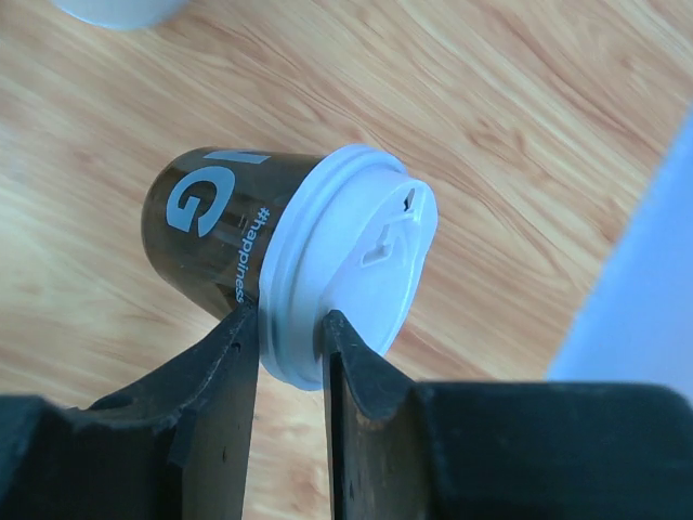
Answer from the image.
Estimate the distance from the camera to the spot at pixel (x=245, y=287). Answer in mm.
146

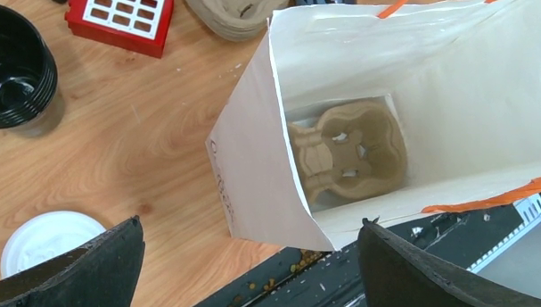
Estimate the distance from the camera to the spot at pixel (x=360, y=304). Answer in mm.
447

